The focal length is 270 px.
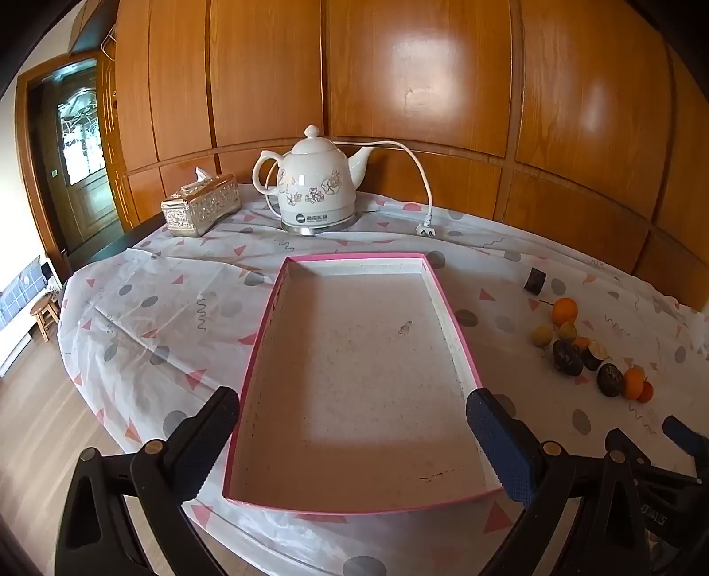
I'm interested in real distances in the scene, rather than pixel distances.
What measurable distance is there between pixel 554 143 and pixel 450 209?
0.866 feet

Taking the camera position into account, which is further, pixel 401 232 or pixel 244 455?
pixel 401 232

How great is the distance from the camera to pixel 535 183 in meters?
0.391

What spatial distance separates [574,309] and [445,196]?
1.088ft

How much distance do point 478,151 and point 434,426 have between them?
0.477m

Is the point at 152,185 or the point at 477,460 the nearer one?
the point at 477,460

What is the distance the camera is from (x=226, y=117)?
540mm

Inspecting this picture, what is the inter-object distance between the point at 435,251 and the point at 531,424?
268 millimetres

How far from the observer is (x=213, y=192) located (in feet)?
1.639

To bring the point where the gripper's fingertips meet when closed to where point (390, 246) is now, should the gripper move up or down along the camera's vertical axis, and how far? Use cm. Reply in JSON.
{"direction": "up", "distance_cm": 12.3}

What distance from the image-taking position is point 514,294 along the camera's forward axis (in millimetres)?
338

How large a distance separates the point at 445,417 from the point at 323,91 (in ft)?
2.002

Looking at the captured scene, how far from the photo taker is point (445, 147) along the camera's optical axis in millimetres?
432

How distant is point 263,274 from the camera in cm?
36.7

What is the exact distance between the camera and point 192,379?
0.751 feet

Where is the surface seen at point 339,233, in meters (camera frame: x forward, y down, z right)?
(0.439, -0.124, -0.022)

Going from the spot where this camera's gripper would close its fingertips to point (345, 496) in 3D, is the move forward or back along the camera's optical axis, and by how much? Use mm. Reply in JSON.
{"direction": "forward", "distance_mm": 25}

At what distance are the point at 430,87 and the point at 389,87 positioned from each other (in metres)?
0.078

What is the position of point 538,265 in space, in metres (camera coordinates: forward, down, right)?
(0.358, -0.069, 0.297)

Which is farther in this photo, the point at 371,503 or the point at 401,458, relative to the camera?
the point at 401,458

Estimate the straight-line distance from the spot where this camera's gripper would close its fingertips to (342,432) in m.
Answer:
0.089

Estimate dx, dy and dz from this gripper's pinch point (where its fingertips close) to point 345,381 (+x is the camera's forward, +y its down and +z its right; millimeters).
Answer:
(101, 29, -6)

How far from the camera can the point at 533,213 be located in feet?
1.396

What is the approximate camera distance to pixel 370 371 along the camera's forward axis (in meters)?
0.241

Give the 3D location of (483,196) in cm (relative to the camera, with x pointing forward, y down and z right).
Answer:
(45.6, -21.8, 25.5)

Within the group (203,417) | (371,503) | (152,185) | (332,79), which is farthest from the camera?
(152,185)

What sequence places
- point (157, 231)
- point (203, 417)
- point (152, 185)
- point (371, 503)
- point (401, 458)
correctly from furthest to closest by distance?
point (152, 185) > point (157, 231) > point (401, 458) > point (371, 503) > point (203, 417)
